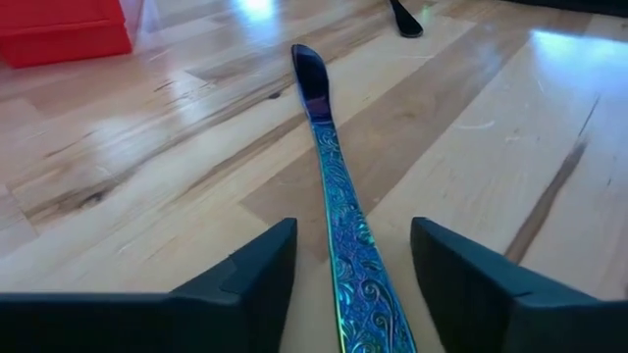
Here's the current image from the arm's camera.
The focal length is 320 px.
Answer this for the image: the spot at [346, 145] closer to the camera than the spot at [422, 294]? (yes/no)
No

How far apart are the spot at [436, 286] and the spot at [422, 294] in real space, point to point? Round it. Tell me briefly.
Close to 0.01 meters.

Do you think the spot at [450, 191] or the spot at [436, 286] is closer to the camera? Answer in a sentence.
The nearer one is the spot at [436, 286].

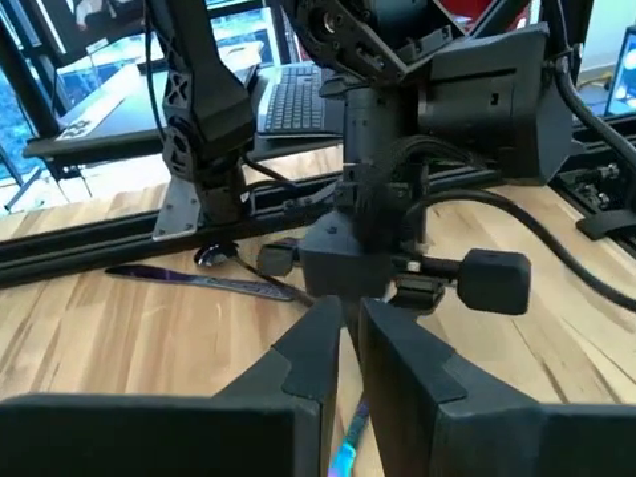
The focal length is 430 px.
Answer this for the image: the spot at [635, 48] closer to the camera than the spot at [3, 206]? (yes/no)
Yes

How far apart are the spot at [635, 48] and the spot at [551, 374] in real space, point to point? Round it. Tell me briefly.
Close to 2.58 meters.

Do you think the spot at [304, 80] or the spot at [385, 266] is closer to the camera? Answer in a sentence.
The nearer one is the spot at [385, 266].

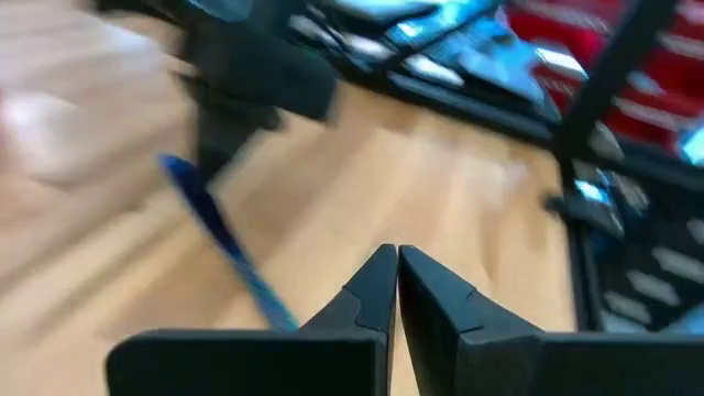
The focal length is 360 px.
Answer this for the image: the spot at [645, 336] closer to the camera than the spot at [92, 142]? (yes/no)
Yes

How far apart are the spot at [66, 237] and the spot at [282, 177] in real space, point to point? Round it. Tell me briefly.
Close to 0.15 meters.

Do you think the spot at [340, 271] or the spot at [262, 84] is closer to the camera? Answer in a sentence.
The nearer one is the spot at [262, 84].

